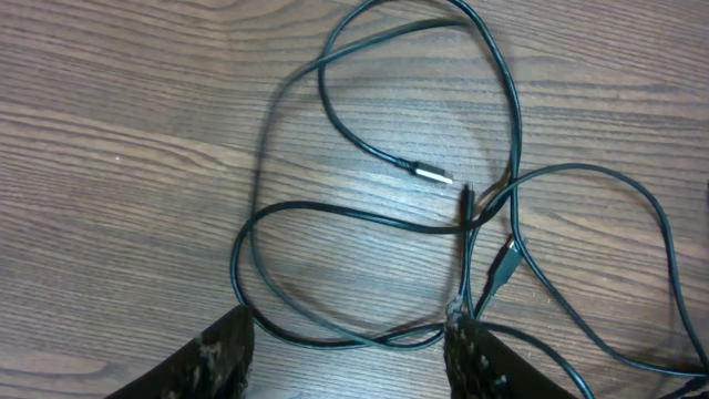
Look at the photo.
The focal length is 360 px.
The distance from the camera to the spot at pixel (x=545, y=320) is 27.1 cm.
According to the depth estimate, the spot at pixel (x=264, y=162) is 25.8 cm from the camera.
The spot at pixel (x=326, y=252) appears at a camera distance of 25.9 cm.
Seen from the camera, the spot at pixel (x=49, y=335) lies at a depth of 24.1 cm.
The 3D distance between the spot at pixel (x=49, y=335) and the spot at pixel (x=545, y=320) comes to 35.3 cm.
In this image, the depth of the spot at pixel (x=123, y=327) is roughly 24.6 cm.
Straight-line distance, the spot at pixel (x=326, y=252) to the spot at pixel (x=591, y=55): 25.8 cm.
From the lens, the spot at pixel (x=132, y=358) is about 24.6 cm away.
